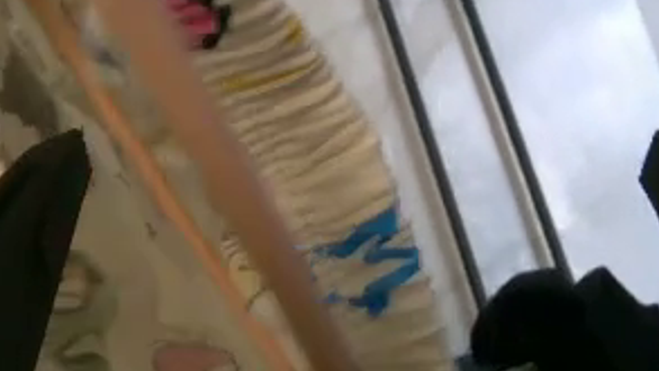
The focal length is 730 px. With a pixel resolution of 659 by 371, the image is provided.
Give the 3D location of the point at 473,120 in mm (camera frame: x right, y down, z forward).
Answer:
(230, -105, 1170)

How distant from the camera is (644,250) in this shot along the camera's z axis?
1.159 m

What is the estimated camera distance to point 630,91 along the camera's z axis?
1.236 metres

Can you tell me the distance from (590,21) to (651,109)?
0.594 ft

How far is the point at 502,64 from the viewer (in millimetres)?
1209

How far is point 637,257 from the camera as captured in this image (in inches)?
45.44

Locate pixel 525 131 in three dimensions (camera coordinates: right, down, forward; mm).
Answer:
(315, -88, 1183)

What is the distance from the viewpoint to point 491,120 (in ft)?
3.855

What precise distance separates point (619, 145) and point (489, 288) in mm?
341

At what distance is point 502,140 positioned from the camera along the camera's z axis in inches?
45.91

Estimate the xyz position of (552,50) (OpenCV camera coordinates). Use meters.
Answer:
(0.375, -0.228, 1.234)

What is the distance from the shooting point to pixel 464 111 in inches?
46.14

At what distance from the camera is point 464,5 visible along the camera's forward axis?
3.978ft

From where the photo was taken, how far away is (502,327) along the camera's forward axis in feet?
2.181
